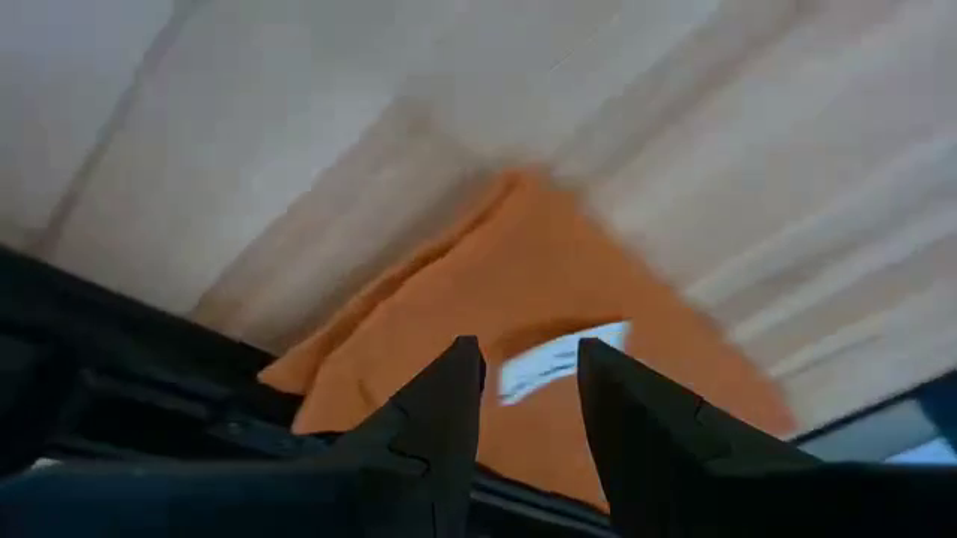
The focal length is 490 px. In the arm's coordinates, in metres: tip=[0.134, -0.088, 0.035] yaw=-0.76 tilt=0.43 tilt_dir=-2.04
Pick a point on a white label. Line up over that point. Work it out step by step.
White label: pixel (546, 363)
Going straight down, the gripper lands at: (496, 233)
Gap right in the picture ~ 0.020 m
Gap up in the picture ~ -0.063 m
Picture right, in the arm's axes = (cos(yaw), sin(yaw)) = (cos(-0.76), sin(-0.76)) = (0.725, -0.689)
Picture up, in the arm's axes = (-sin(yaw), cos(yaw)) = (0.689, 0.725)
Move = gap right * picture right + gap up * picture up = 0.020 * (0.725, -0.689) + (-0.063) * (0.689, 0.725) = (-0.029, -0.059) m
Target = tip + move = (0.134, -0.088) + (-0.029, -0.059) = (0.105, -0.147) m
Length of the move = sqrt((-0.029)**2 + (-0.059)**2) = 0.066 m
Lined up before moving (within 0.02 m)? 0.066 >= 0.02, so no
